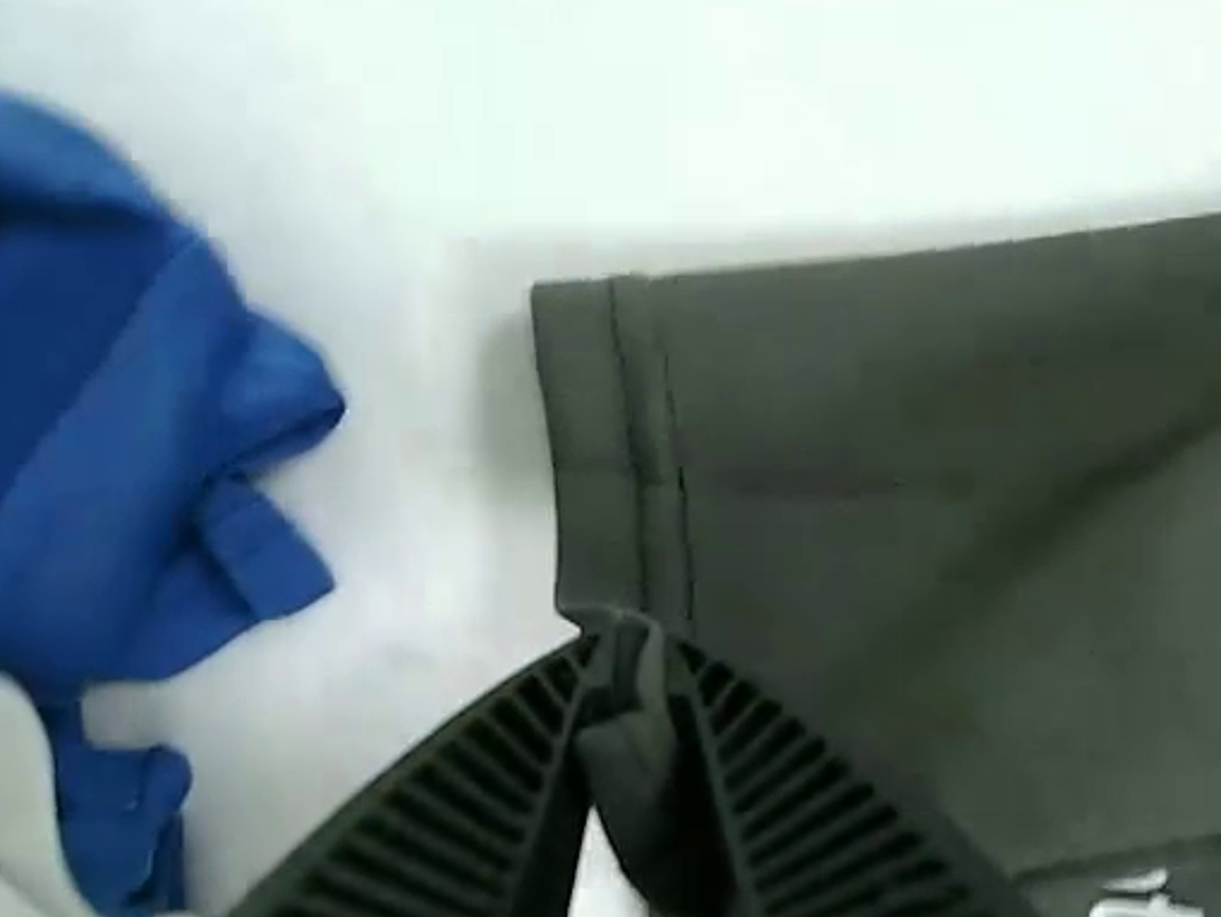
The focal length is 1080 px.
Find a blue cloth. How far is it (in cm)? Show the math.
Position in the image: (118, 396)
Edge pixels: (141, 183), (141, 915)
Apparent size = 915 − 183 = 732 px
Actual size ≈ 10.9 cm
Depth = focal length × actual size ÷ apparent size = 1080 × 10.9 ÷ 732 = 16.1 cm
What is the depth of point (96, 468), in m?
0.150
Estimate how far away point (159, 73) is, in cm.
17.0
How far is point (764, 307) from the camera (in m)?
0.166
